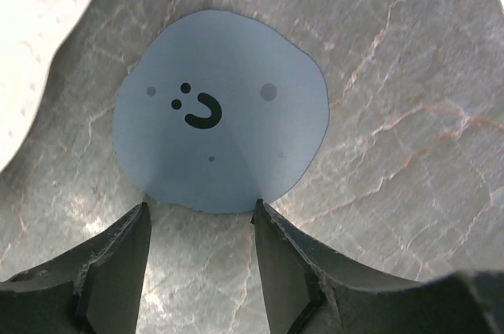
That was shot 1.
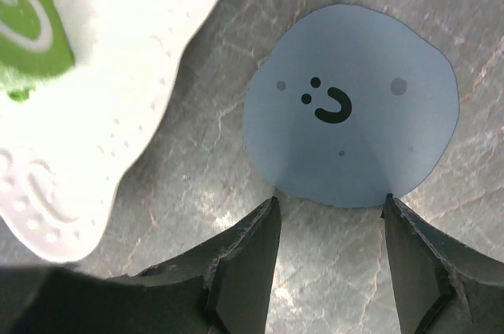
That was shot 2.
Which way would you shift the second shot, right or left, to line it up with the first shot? left
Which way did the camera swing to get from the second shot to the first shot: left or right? right
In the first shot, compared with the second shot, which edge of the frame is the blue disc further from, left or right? right
